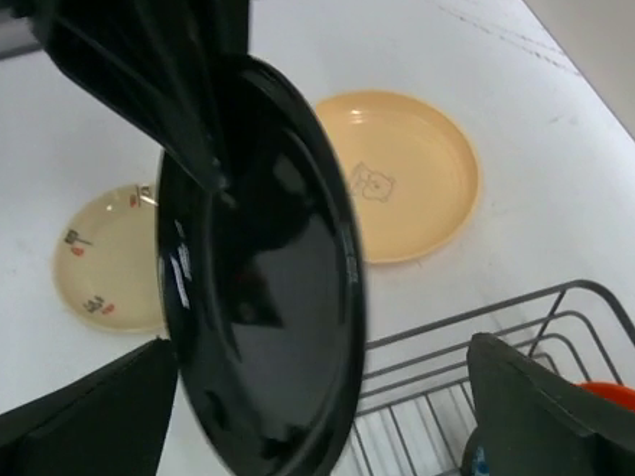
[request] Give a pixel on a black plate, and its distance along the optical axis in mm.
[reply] (260, 287), 219 mm
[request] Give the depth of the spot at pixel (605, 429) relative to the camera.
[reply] About 79 mm
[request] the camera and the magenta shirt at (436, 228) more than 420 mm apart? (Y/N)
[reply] This image doesn't seem to have a magenta shirt in it.
